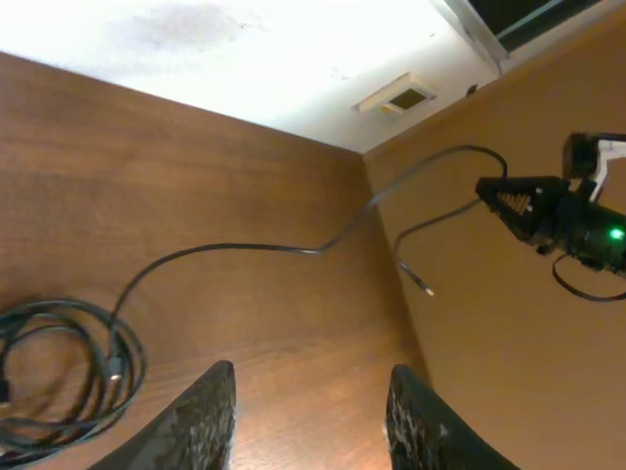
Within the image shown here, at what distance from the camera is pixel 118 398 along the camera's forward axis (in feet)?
1.511

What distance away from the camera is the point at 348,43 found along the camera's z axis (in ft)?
2.111

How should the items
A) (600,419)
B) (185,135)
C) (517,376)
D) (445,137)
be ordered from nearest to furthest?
(185,135) < (600,419) < (517,376) < (445,137)

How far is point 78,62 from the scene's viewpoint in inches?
21.17

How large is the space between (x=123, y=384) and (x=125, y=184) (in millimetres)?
248

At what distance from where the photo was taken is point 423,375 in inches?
37.96

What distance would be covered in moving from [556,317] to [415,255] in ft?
1.064

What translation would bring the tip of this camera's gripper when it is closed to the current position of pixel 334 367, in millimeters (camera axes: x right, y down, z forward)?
(37, 199, 647)

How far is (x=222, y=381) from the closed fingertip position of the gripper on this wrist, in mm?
23

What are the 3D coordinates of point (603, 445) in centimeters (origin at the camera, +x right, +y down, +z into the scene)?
(54.1, 39.2, 76.9)

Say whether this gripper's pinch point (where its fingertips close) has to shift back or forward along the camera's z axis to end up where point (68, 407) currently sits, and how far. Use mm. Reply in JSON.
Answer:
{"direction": "forward", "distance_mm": 327}

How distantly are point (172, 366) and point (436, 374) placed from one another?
0.662m

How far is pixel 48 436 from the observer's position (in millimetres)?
402

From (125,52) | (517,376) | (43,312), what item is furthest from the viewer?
(517,376)

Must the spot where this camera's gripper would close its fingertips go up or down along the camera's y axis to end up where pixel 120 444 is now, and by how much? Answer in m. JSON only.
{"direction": "down", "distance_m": 0.187}

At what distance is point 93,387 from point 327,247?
0.490 metres

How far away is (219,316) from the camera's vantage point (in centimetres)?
59.7

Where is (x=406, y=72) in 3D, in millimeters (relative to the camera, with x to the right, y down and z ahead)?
(171, -296, 768)

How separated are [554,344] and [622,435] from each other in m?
0.186

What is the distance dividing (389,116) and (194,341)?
63.7 cm

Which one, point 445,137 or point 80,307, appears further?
point 445,137

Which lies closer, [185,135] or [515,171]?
[185,135]

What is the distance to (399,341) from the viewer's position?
93.4 centimetres

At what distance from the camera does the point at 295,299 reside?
72.5 centimetres

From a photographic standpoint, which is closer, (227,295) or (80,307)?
(80,307)

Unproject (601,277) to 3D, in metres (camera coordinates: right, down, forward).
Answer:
(0.548, 0.080, 0.786)

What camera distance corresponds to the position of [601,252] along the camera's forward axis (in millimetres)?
401
